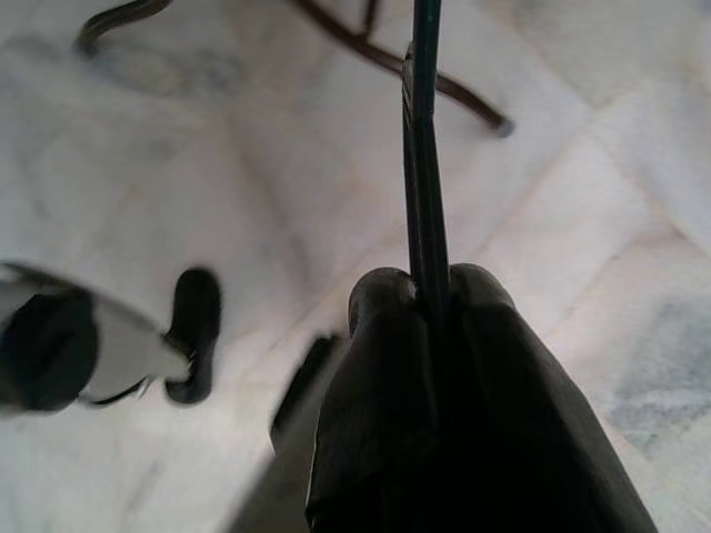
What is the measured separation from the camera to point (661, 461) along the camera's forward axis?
1.970 feet

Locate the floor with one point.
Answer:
[167, 167]

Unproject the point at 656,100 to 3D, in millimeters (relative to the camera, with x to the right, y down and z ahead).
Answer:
(404, -213, 600)

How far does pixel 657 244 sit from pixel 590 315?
13.1 cm

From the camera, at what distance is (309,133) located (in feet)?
2.02

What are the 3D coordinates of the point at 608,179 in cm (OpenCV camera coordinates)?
(34.2, -10.8, 60.4)

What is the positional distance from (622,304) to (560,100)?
0.29m

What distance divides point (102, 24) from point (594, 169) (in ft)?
2.31

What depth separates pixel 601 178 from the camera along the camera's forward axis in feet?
1.98

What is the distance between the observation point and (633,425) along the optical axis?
0.60 meters

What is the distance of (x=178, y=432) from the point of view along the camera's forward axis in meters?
0.63

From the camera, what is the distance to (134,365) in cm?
42.7

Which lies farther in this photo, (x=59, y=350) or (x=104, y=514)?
(x=104, y=514)

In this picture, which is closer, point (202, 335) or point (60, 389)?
point (60, 389)

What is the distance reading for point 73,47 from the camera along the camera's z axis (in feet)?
2.06

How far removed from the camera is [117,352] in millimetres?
394

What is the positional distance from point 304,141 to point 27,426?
568 mm
